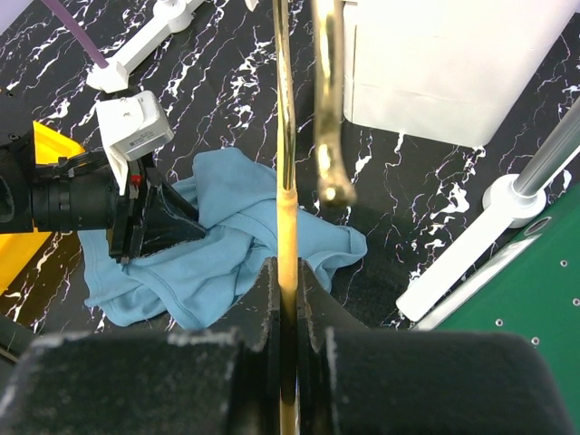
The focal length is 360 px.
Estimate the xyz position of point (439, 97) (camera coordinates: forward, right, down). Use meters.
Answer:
(0.391, 0.161, -0.138)

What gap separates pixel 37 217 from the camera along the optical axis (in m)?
0.28

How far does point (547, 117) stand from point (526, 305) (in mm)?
282

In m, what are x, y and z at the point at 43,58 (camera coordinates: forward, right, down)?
(0.611, -0.435, -0.284)

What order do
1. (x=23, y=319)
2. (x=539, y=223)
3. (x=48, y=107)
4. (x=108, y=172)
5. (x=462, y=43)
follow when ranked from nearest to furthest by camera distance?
(x=108, y=172) → (x=462, y=43) → (x=539, y=223) → (x=23, y=319) → (x=48, y=107)

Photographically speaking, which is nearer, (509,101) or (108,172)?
(108,172)

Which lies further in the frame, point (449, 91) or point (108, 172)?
point (449, 91)

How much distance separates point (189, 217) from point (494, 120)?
359 millimetres

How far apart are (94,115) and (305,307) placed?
22.85 inches

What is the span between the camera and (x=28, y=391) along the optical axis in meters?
0.03

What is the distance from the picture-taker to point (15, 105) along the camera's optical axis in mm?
221

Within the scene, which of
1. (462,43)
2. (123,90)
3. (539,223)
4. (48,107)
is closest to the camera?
(123,90)

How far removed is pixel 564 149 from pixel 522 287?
0.12m

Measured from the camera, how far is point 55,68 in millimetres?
599

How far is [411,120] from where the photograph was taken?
440 mm

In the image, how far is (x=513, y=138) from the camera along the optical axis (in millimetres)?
445

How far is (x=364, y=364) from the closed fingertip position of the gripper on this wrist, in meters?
0.11

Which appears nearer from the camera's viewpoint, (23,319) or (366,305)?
(366,305)

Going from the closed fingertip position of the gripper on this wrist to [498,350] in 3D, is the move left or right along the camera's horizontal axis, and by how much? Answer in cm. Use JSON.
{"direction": "right", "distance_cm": 2.1}

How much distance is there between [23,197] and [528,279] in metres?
0.42

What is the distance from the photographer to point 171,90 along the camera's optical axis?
1.792 ft

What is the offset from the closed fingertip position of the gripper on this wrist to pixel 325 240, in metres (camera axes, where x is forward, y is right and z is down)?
(0.242, 0.037, 0.002)

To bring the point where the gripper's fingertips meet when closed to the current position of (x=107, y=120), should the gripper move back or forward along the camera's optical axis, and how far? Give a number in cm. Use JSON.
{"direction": "forward", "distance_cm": 10.6}

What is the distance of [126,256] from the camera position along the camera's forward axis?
335 millimetres

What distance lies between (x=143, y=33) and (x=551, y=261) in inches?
25.13

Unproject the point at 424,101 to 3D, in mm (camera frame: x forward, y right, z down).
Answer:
(403, 149, -137)

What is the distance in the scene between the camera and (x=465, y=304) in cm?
31.0
